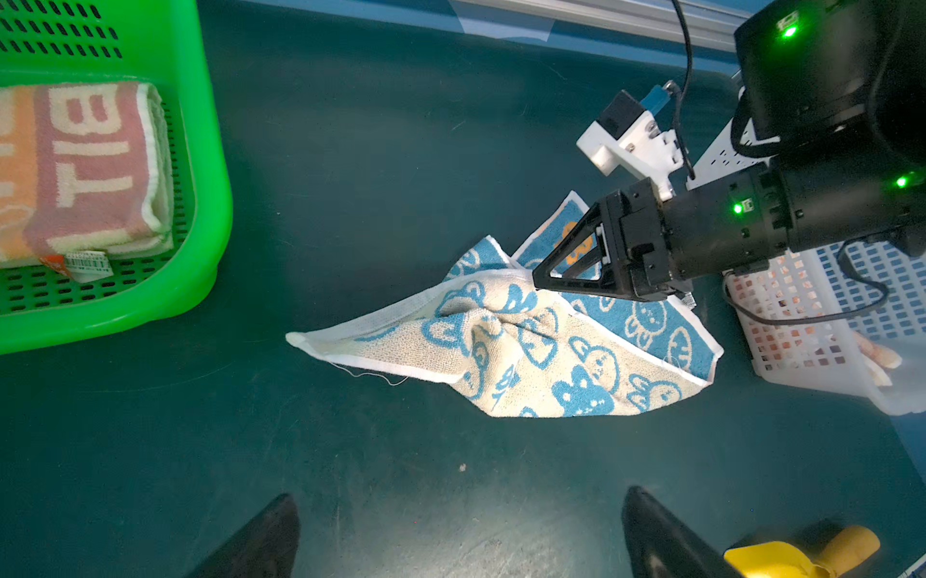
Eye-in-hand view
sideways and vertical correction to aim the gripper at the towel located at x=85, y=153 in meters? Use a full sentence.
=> The sideways and vertical offset from the gripper's axis to the towel located at x=85, y=153 is 0.259m to the left and 0.077m up.
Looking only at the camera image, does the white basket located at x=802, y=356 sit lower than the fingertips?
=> No.
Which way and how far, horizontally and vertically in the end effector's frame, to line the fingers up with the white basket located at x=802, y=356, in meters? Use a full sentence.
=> To center the white basket located at x=802, y=356 on the tool axis, the gripper moves 0.366m to the right and 0.107m down.
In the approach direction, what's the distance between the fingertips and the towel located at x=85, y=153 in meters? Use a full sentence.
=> The approach depth from the fingertips to the towel located at x=85, y=153 is about 0.191m.
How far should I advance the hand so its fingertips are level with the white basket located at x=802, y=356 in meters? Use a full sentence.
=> Depth-wise, along the approach, the white basket located at x=802, y=356 lies in front of the fingers by 0.217m.
